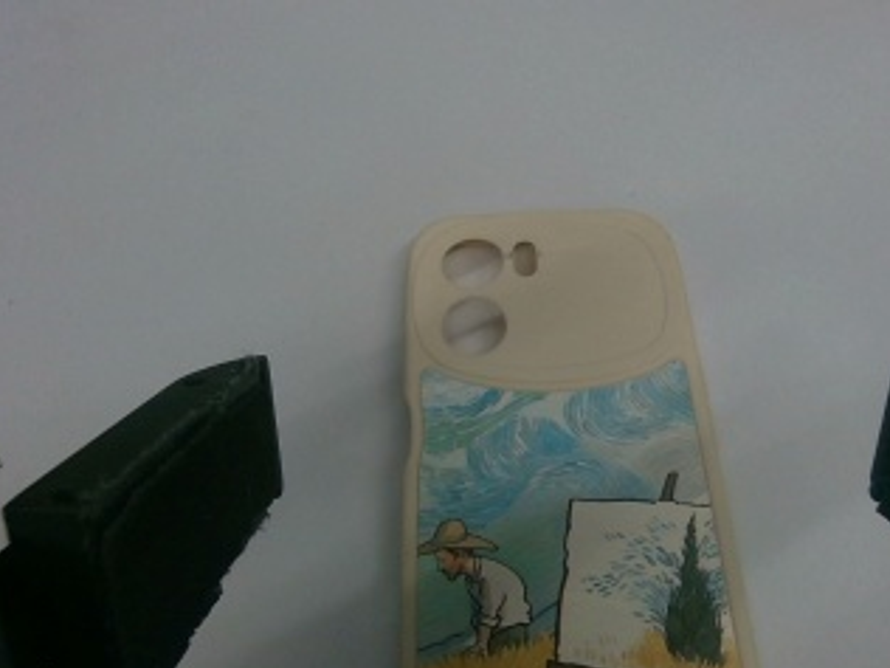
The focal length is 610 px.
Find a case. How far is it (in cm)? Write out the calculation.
Pixel: (564, 463)
Endpoints: (409, 443), (716, 443)
Span in pixels = 716 − 409 = 307 px
Physical span ≈ 8.3 cm
Depth = focal length × physical span ÷ span in pixels = 610 × 8.3 ÷ 307 = 16.5 cm
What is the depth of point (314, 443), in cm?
17.7
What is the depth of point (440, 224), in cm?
19.7
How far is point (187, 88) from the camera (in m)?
0.236
